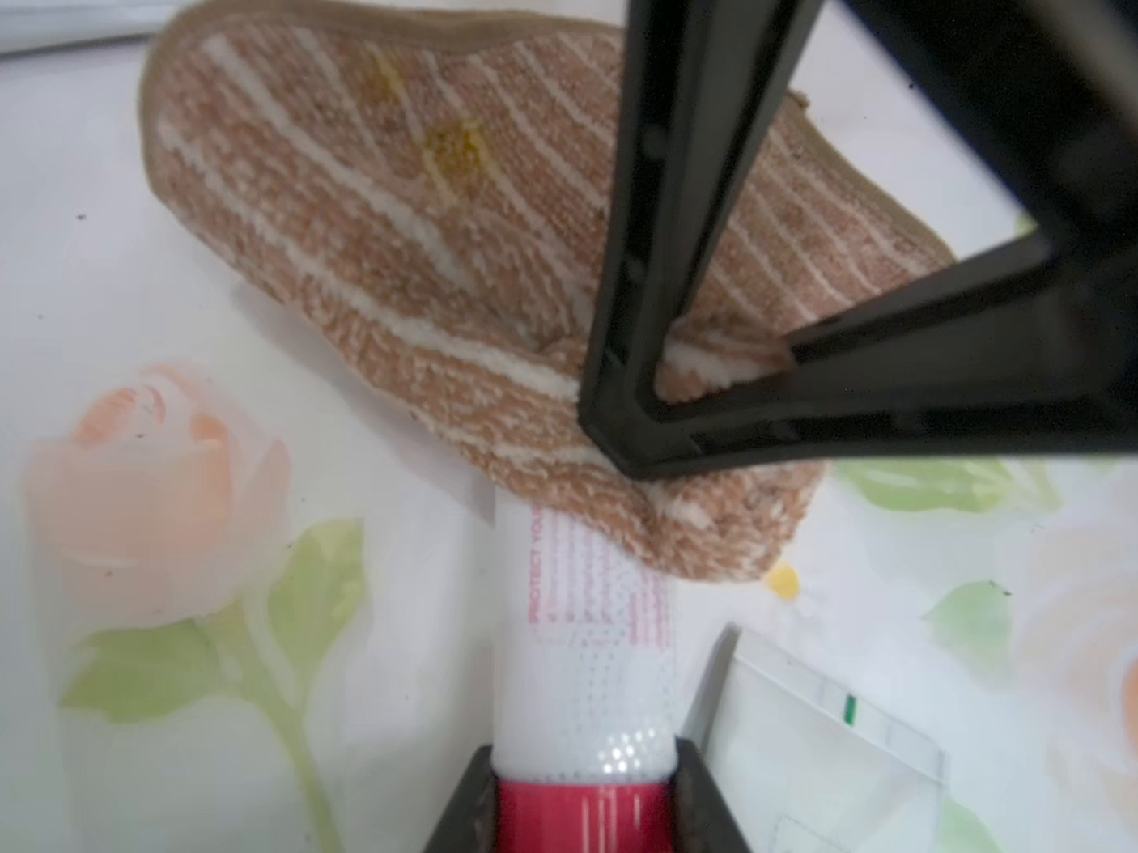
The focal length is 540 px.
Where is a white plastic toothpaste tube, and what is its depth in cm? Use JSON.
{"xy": [586, 661], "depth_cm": 8.4}
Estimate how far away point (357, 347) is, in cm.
9.0
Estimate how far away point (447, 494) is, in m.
0.111
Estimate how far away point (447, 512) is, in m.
0.109
